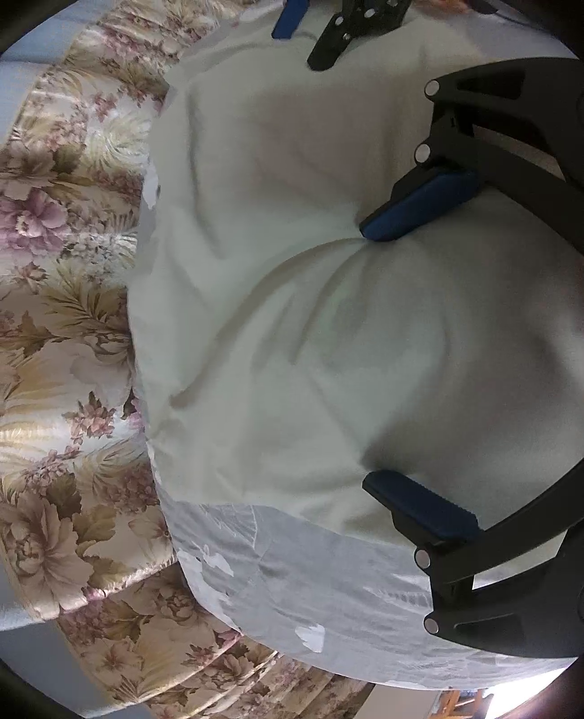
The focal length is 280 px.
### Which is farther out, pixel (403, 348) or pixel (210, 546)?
Pixel (210, 546).

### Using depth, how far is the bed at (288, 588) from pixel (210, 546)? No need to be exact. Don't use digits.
Ninety-nine millimetres.

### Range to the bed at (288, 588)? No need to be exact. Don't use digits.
One hundred eighty-eight millimetres.

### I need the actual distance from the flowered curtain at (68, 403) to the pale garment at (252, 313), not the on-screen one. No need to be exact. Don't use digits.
Two hundred thirty-seven millimetres.

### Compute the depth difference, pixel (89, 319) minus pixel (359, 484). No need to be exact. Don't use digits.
Two hundred eight millimetres.

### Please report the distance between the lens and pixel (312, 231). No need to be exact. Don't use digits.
One hundred eighteen millimetres.

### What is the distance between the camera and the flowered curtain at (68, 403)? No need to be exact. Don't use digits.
Two hundred seventeen millimetres.

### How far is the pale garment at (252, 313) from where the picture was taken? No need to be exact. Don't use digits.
One hundred twenty-eight millimetres.

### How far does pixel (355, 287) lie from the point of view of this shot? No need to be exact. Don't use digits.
One hundred seven millimetres.

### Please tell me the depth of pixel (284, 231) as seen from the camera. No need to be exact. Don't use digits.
One hundred twenty-one millimetres.

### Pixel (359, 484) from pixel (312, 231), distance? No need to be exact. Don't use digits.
One hundred nineteen millimetres.

